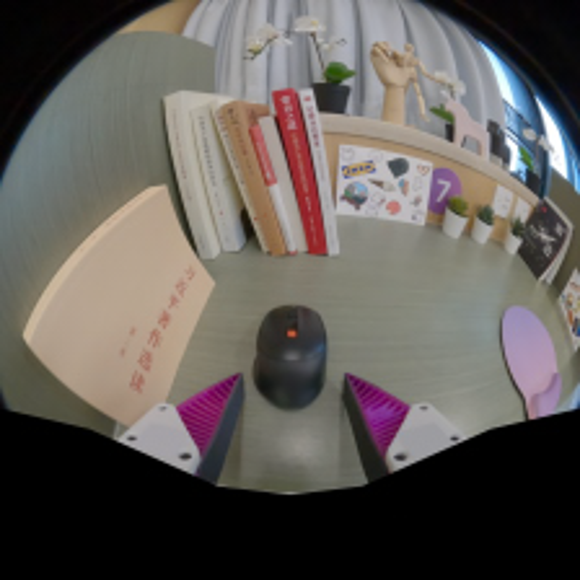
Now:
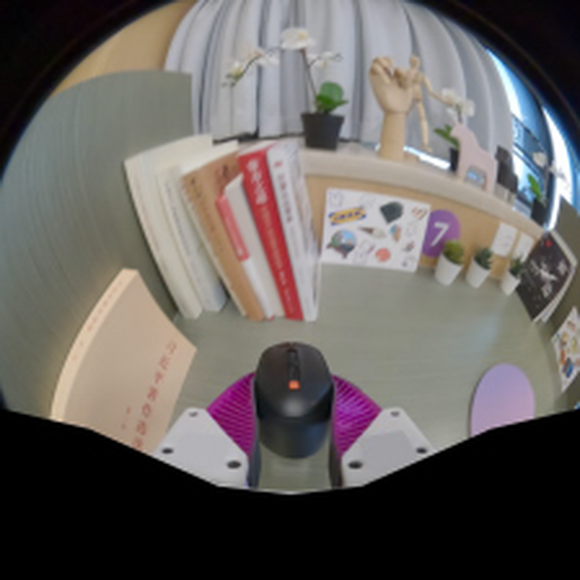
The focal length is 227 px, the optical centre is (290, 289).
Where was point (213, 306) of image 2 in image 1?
[233, 245]
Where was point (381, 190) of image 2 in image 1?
[388, 147]
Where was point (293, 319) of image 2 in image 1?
[316, 254]
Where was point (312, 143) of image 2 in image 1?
[323, 108]
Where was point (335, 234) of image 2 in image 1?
[348, 186]
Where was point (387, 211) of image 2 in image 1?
[394, 166]
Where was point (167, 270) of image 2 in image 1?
[190, 200]
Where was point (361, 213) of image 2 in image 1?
[371, 167]
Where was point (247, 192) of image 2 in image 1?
[278, 122]
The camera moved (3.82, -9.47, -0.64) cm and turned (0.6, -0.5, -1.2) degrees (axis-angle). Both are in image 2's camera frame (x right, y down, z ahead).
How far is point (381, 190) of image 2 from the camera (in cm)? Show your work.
Match in image 1: (388, 147)
Lens distortion: too large to triangulate
Estimated depth ≈ 36.4 cm
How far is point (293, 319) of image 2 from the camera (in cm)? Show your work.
Match in image 1: (316, 254)
Lens distortion: small
Without the rotation = (316, 254) rotated by (-0.6, 0.5, 1.2) degrees = (319, 257)
Parallax in y = 257 − 319 = -62 px
Pixels from centre = 257 − 289 = -32 px
Depth = (focal length × move down − pixels from centre × move ahead) / parallax = (227 × (-9.47) − (-32) × (-0.64)) / (-62) = (-2149.69 − 20.48) / (-62) = -2170.17 / (-62) = 35.0 cm
